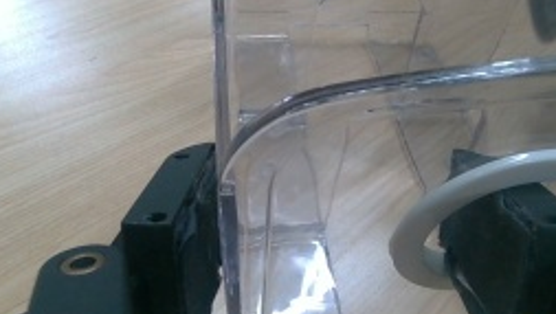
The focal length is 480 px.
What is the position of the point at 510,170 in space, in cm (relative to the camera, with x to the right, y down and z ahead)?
(4.4, 0.3, 8.7)

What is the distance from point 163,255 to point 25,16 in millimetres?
314

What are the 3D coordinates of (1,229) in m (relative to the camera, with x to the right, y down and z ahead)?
(-0.122, 0.032, 0.214)

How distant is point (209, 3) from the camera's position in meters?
0.356

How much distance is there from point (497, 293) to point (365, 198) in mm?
151

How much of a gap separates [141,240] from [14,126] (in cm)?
21.8

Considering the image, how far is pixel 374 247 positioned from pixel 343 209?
2.4cm

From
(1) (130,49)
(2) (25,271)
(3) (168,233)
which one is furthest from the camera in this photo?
(1) (130,49)

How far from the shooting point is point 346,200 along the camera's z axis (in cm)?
23.3

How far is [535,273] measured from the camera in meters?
0.075

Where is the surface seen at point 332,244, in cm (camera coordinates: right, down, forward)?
(2.6, 4.1, 21.7)

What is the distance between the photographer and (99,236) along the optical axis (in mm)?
214

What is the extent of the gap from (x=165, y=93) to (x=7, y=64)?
0.098m

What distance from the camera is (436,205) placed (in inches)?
3.71

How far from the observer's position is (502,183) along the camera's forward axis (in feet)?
0.289

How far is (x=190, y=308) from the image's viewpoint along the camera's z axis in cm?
8.2

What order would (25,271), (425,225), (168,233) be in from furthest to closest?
(25,271) → (425,225) → (168,233)

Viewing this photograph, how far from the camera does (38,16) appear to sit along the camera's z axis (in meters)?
0.332

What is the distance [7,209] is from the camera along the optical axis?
22.2 cm

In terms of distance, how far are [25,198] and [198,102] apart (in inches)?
4.08

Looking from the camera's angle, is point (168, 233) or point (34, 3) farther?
point (34, 3)

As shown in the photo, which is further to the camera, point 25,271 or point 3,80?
point 3,80

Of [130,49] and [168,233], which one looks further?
[130,49]
